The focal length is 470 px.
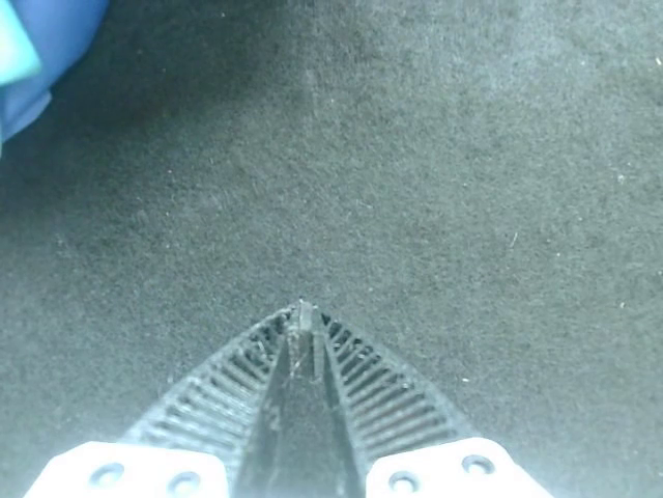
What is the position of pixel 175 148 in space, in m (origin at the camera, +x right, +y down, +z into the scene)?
(-0.052, -0.031, 0.146)

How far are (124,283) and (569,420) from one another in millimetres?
133

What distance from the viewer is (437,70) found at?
5.54 inches

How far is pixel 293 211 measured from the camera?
0.14 meters

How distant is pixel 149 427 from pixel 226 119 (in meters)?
0.10

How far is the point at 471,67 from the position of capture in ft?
0.46

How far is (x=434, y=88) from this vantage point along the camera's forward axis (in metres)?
0.14

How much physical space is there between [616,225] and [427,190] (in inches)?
2.08

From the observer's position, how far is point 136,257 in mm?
143

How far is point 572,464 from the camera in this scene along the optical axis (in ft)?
0.41

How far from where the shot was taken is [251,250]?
14.0 centimetres

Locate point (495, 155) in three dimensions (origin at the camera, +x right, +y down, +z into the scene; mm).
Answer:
(44, -27, 136)

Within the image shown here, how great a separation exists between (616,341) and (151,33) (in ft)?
0.55

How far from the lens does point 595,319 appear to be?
5.04 inches

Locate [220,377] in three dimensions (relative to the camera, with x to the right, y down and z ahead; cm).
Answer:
(-2.6, 2.7, 9.8)

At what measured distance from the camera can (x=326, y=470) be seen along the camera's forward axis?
0.421ft

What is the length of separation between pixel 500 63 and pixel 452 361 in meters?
0.09

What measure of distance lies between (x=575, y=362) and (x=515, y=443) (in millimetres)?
27
